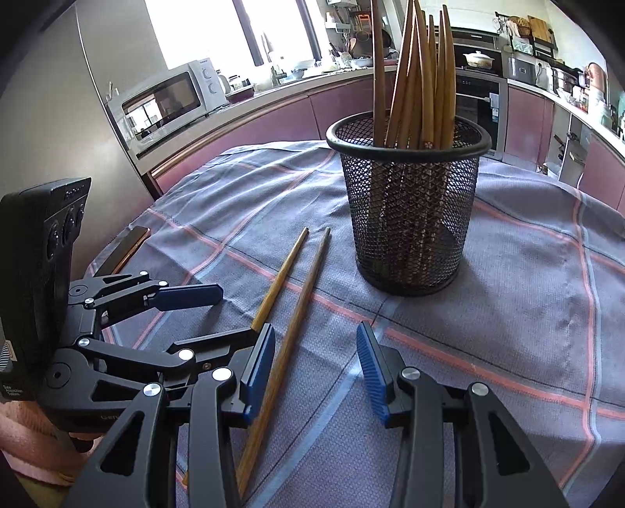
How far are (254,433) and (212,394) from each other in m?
0.067

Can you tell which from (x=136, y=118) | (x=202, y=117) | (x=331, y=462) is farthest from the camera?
(x=202, y=117)

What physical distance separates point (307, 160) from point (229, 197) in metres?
0.120

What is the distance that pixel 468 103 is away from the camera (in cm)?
131.2

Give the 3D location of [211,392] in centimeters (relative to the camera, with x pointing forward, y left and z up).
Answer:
(6.8, 3.4, -4.1)

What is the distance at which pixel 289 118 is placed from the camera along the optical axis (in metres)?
0.810

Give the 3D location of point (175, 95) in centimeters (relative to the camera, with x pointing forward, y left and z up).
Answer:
(58.3, 49.9, 63.3)

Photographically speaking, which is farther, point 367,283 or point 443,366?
point 367,283

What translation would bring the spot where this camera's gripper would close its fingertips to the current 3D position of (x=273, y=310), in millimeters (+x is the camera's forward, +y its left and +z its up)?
(38, 30, 8)

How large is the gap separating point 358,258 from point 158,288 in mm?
151

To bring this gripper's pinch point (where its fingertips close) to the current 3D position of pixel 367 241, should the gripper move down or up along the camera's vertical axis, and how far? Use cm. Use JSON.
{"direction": "up", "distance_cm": 5.4}

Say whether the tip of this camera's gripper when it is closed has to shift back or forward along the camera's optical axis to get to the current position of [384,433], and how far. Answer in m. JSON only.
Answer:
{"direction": "back", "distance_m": 0.031}

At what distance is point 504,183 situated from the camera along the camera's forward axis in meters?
0.178

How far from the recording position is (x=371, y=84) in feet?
3.832

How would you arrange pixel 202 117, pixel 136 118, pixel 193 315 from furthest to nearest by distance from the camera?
pixel 202 117 → pixel 136 118 → pixel 193 315

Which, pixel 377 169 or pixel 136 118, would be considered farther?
pixel 136 118

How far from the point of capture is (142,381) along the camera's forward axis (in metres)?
0.087

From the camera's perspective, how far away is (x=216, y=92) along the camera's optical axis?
70.3 centimetres

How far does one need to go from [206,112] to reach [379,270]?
940mm

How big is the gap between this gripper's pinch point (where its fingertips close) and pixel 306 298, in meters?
0.040

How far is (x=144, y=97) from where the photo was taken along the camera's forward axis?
503 mm

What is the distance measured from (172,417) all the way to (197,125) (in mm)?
748

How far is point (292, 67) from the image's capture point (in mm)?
1222

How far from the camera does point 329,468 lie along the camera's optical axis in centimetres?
9.2

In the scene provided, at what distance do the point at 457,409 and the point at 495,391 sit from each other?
0.196 feet

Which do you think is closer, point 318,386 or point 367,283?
point 318,386

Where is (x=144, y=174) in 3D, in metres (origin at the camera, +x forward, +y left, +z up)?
(0.491, 0.456, 0.259)
